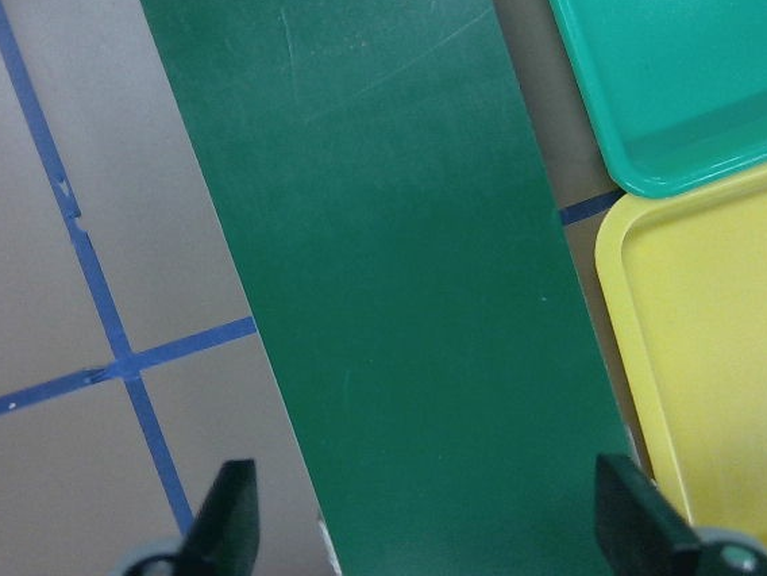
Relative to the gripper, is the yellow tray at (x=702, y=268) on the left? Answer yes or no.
No
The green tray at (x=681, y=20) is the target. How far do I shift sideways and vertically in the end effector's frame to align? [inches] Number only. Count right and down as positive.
6.2, -6.5
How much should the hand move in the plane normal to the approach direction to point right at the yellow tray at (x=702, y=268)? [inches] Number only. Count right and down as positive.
6.9, -1.0
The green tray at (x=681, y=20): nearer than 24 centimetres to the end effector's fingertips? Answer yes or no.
No
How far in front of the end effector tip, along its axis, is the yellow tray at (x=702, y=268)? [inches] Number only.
8.2
